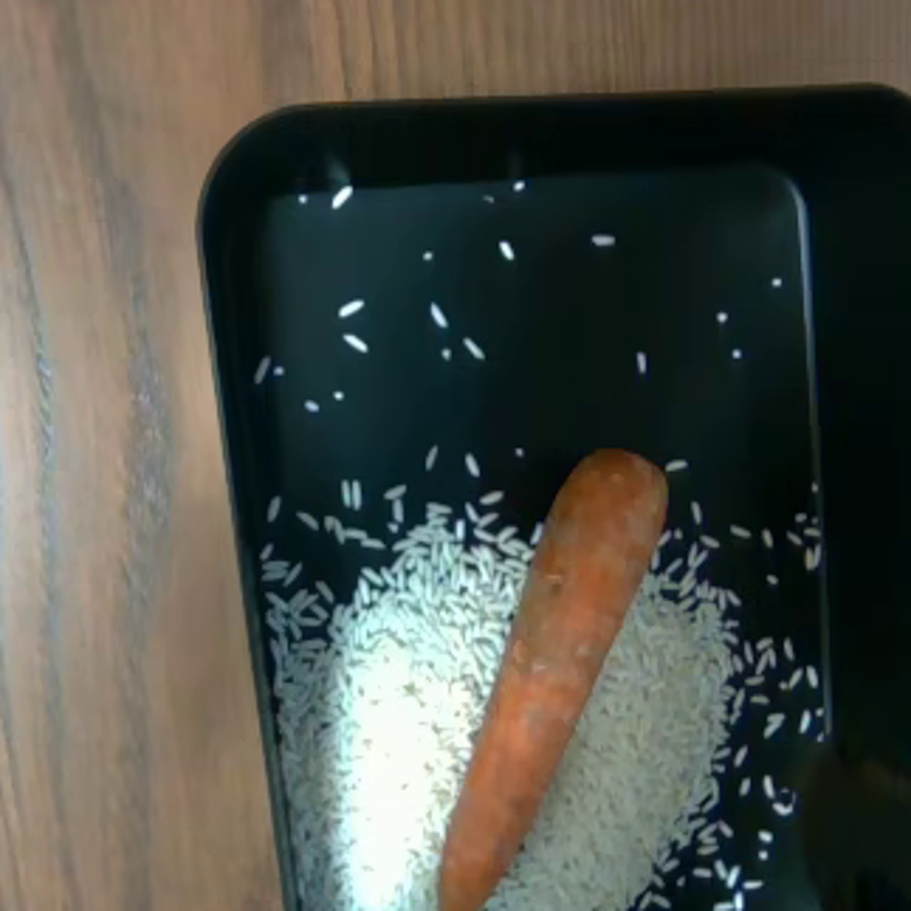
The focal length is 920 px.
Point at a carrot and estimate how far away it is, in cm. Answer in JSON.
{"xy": [607, 517], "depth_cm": 22.2}
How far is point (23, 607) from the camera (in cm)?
21.9
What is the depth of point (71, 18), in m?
0.210
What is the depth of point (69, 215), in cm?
21.4
